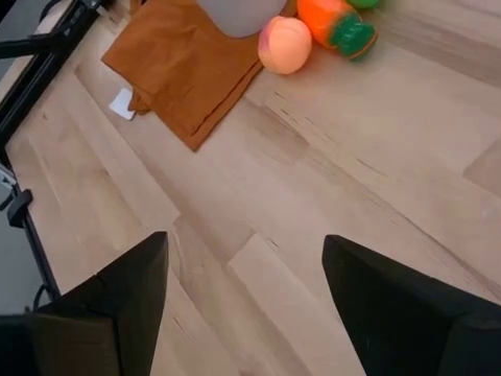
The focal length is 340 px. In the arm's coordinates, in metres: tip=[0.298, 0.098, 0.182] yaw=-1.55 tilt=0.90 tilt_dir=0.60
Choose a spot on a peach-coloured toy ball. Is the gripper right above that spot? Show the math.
Peach-coloured toy ball: at (286, 40)
Where the gripper would land: (365, 286)
Offset right in the image ≈ -0.026 m
Offset up in the image ≈ 0.215 m
Image right, in the arm's axes = (cos(yaw), sin(yaw)) = (cos(-1.55), sin(-1.55)) = (0.021, -1.000)
Image up, in the arm's axes = (-sin(yaw), cos(yaw)) = (1.000, 0.021)
Move = offset right × image right + offset up × image up = -0.026 × (0.021, -1.000) + 0.215 × (1.000, 0.021) = (0.214, 0.031) m
Target = tip + move = (0.298, 0.098) + (0.214, 0.031) = (0.512, 0.129) m
Length of the move = √(0.214² + 0.031²) = 0.216 m
Lined up (within 0.02 m)? 0.216 ≥ 0.02, so no
